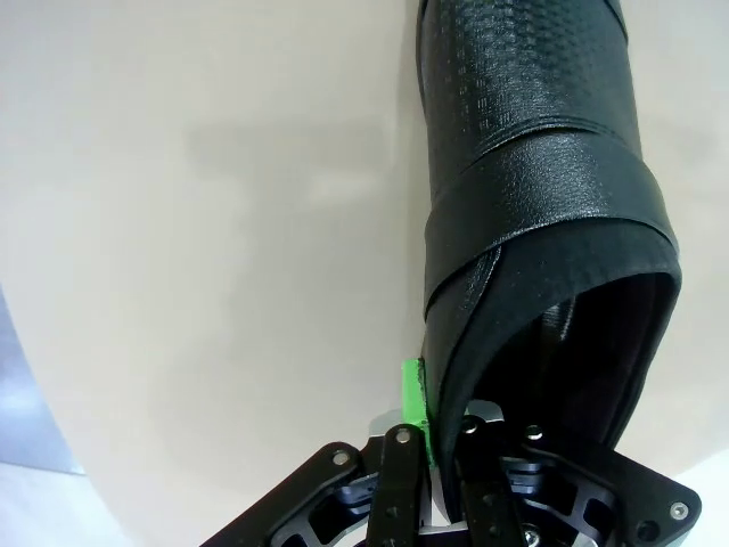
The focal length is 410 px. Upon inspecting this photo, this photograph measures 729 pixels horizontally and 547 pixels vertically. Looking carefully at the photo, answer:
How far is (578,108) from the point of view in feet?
0.294

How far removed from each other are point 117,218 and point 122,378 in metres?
0.084

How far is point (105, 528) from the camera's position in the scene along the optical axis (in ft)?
4.778

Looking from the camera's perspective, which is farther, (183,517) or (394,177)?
(183,517)

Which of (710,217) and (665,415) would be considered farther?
(665,415)

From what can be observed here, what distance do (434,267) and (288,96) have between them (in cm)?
9.5

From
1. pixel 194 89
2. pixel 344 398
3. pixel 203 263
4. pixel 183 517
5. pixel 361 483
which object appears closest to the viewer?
pixel 361 483

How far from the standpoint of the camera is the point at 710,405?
0.243m

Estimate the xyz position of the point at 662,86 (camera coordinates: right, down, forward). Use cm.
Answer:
(15.2, -10.0, 15.7)

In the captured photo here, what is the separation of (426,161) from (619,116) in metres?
0.082

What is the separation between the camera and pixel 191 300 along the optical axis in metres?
0.173

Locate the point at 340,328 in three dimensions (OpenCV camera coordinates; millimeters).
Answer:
(-12, 22, 184)

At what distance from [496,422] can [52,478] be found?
6.884ft

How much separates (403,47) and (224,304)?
0.432ft

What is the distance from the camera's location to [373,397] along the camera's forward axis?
19.8cm

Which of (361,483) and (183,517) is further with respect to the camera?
(183,517)

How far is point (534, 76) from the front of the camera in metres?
0.092

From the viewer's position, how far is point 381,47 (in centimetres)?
14.5

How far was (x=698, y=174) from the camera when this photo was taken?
0.175m

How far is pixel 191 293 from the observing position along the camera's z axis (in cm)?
17.2

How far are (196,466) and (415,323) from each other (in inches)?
5.85

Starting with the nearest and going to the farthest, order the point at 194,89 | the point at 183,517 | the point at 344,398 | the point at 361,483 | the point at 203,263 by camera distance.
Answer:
the point at 361,483
the point at 194,89
the point at 203,263
the point at 344,398
the point at 183,517

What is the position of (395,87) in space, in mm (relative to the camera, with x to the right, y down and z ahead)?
(12, -76, 151)
